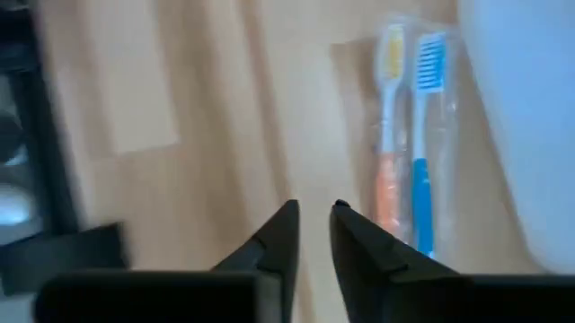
> For alignment with the blue-handled toothbrush @ (429, 63), how should the TCP move sideways and vertically in the tool frame? Report lengths in inches.
Roughly 2.5 in right and 2.0 in up.
> Camera view: the orange handle @ (386, 185) left or right of the gripper?
Easy: right.
> Along the approach axis only, how far from the fingertips to the orange handle @ (386, 185)? Report lengths in inches.
Looks like 2.0 in.
